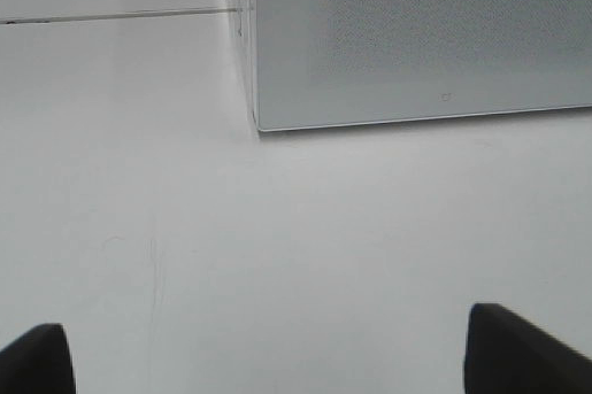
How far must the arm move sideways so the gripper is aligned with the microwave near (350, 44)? right 7.2 centimetres
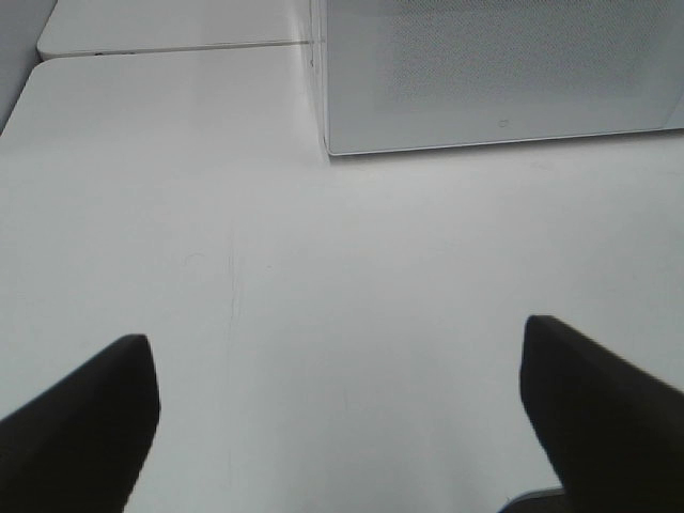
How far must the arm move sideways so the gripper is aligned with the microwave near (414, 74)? right 7.2 centimetres
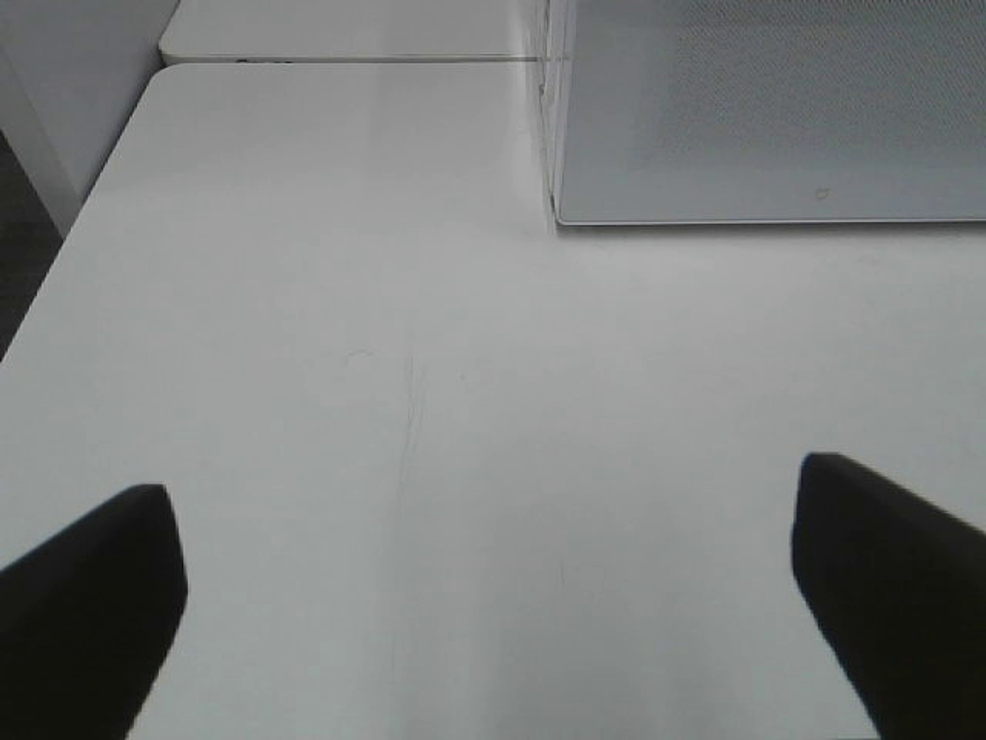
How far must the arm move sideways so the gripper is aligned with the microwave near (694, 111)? right 12.9 centimetres
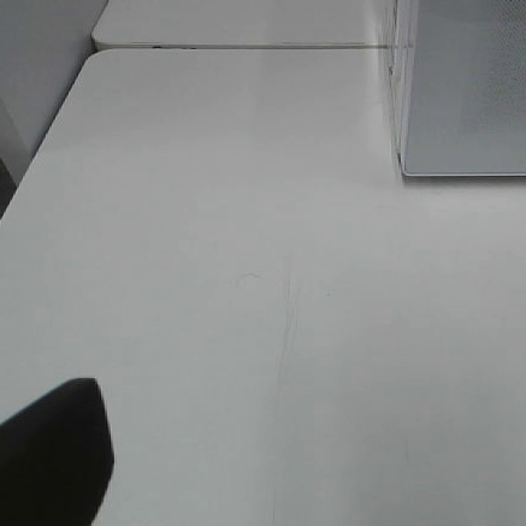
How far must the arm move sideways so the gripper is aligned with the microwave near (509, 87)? right 12.8 centimetres
